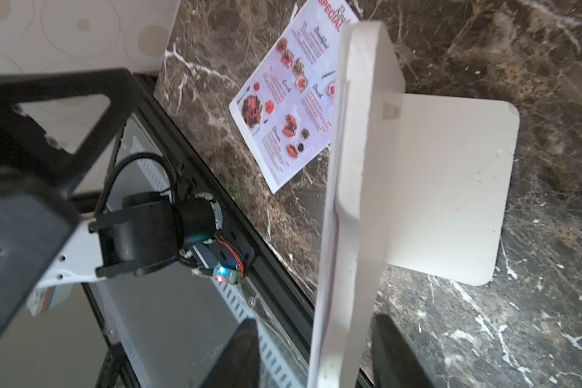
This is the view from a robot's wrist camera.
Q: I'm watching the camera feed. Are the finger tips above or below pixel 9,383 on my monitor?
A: above
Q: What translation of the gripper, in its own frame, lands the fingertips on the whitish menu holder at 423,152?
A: 96 mm to the right; 36 mm down; 192 mm forward
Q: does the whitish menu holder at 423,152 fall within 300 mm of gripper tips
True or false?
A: true
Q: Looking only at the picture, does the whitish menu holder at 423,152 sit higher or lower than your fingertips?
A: higher
